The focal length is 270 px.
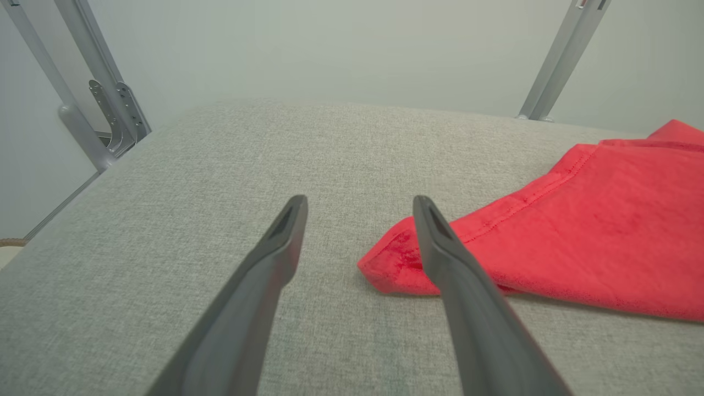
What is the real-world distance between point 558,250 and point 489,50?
509mm

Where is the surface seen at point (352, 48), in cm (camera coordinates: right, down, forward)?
(0.1, -29.2, 55.4)

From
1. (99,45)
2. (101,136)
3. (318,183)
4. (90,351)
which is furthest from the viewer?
(101,136)

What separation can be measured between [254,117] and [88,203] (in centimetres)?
16.9

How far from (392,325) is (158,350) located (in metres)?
0.119

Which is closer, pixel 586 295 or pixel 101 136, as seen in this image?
pixel 586 295

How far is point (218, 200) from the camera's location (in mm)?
203

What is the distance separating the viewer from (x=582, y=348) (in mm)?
133

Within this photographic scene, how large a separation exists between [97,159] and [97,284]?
0.654 meters

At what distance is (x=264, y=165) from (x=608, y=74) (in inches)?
28.91

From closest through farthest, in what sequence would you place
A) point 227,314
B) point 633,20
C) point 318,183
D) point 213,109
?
point 227,314 → point 318,183 → point 213,109 → point 633,20

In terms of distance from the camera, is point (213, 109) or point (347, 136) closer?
point (347, 136)

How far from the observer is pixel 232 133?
0.276m

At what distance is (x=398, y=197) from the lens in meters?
0.208

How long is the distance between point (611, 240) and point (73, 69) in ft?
3.327

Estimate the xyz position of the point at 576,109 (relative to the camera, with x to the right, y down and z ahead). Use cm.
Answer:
(52.0, -18.3, 60.5)

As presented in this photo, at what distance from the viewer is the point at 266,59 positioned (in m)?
0.582

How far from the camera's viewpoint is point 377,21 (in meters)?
0.517

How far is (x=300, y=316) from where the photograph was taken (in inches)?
5.60

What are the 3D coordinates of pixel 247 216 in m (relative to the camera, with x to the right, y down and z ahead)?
(-0.075, 0.020, 0.191)

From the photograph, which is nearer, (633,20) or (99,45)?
(633,20)

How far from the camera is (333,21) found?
1.714 ft

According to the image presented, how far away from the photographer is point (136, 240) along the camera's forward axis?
17.8 cm
